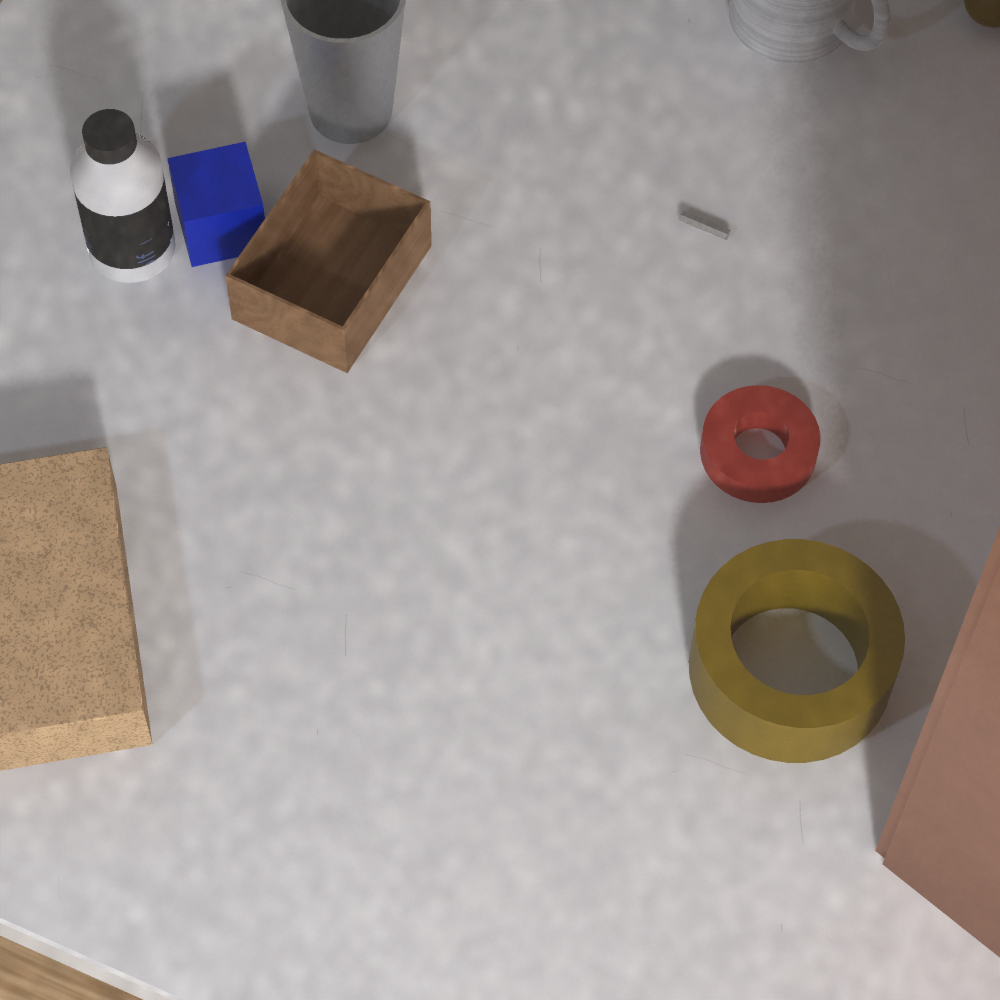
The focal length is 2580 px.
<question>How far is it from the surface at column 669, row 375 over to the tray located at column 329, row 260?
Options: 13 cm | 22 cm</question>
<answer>22 cm</answer>
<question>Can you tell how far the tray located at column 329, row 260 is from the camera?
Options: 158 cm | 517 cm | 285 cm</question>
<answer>158 cm</answer>
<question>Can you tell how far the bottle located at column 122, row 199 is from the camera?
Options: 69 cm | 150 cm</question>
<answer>150 cm</answer>
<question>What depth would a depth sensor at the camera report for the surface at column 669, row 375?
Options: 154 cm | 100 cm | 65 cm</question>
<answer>154 cm</answer>
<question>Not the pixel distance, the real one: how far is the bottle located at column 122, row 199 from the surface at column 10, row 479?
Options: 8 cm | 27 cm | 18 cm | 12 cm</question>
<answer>18 cm</answer>
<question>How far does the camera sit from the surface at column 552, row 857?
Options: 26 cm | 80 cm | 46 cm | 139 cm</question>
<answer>139 cm</answer>
